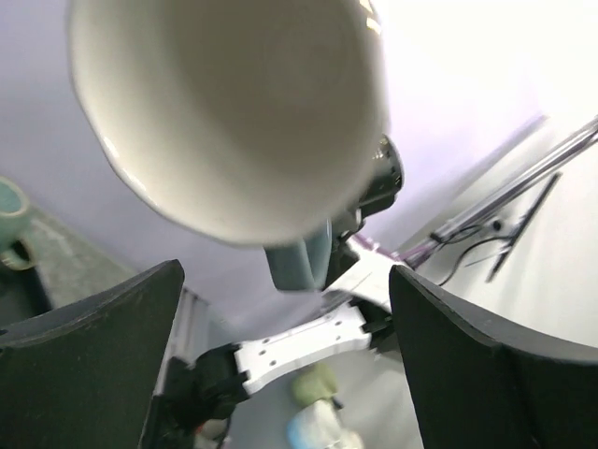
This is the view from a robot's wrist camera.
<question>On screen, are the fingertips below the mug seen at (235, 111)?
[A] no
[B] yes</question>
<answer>B</answer>
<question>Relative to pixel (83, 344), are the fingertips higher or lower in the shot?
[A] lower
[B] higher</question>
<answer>B</answer>
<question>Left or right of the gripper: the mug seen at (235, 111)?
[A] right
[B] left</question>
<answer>B</answer>
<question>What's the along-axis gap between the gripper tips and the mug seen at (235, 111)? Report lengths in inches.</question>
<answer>0.6 inches</answer>
